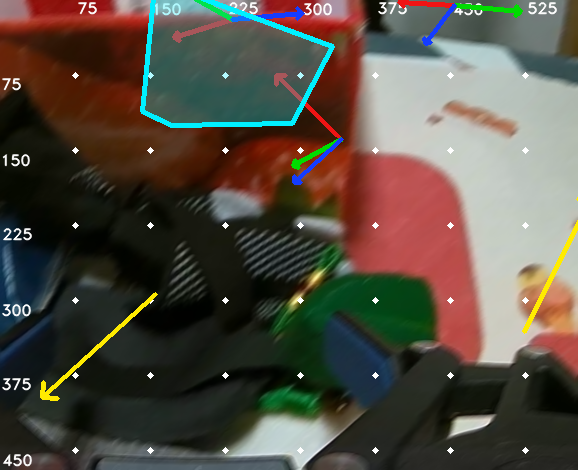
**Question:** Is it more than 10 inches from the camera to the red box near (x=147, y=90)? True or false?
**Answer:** False

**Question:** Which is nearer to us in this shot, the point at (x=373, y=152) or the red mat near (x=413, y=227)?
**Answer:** red mat near (x=413, y=227)

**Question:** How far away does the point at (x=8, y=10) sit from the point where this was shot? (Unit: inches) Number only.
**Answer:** 14.3

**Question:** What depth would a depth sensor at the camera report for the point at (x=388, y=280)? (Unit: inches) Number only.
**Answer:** 7.8

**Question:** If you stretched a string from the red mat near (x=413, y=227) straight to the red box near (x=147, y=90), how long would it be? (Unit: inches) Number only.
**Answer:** 6.4

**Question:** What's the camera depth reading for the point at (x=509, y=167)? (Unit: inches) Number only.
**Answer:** 12.8

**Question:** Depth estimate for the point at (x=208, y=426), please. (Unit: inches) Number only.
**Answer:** 7.0

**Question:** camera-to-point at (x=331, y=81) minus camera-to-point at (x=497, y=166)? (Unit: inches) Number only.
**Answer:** -5.0

